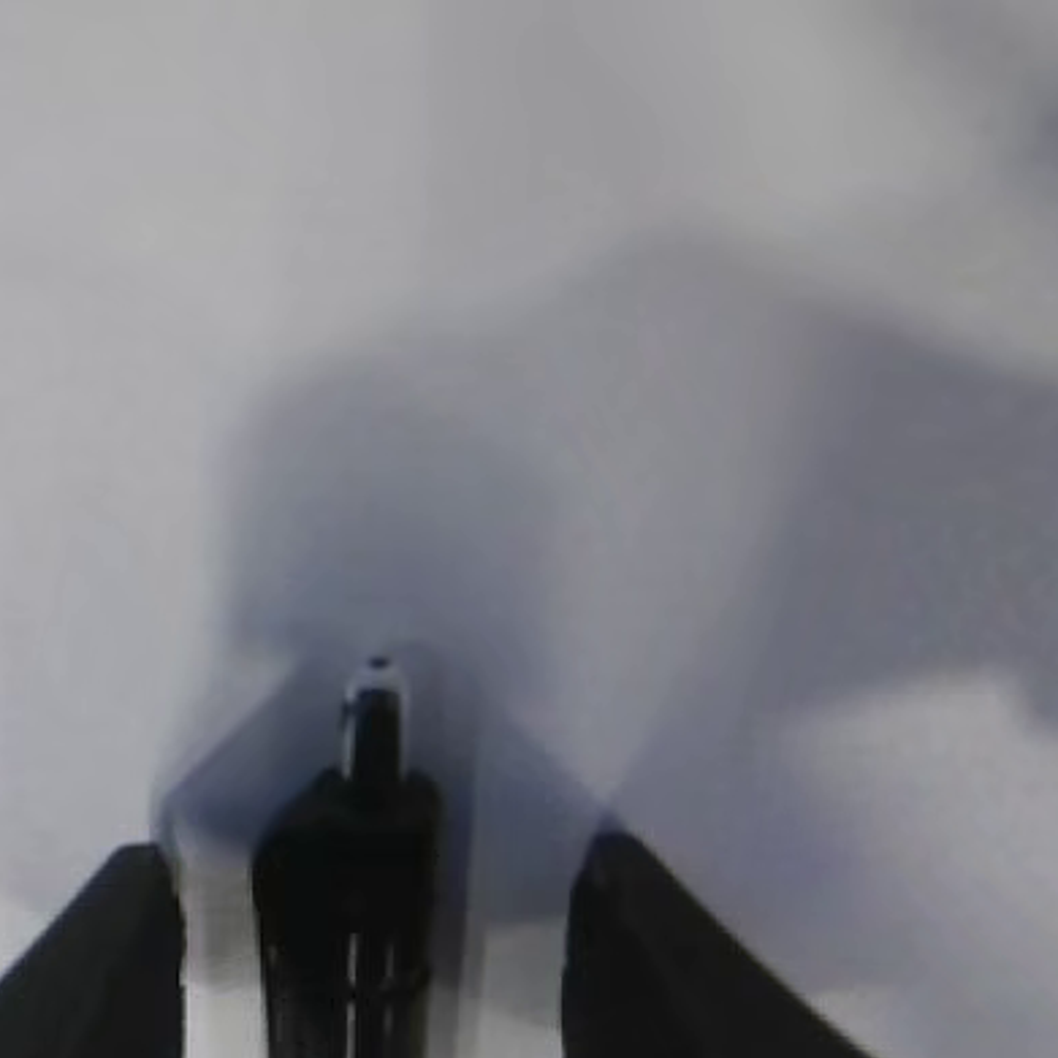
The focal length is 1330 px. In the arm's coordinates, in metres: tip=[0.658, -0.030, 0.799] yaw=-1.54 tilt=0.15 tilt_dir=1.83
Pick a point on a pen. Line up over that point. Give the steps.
Pen: pixel (351, 1018)
Where the gripper would land: (362, 877)
Error right in the image: about 0.001 m
Error up in the image: about -0.009 m
Image right, in the arm's axes = (cos(yaw), sin(yaw)) = (cos(-1.54), sin(-1.54)) = (0.031, -1.000)
Image up, in the arm's axes = (-sin(yaw), cos(yaw)) = (1.000, 0.031)
Move = error right * image right + error up * image up = 0.001 * (0.031, -1.000) + (-0.009) * (1.000, 0.031) = (-0.009, -0.001) m
Goal = tip + move = (0.658, -0.030) + (-0.009, -0.001) = (0.649, -0.031) m
Length of the move = sqrt((-0.009)^2 + (-0.001)^2) = 0.009 m
Lined up before moving (within 0.02 m)? 0.009 < 0.02, so yes
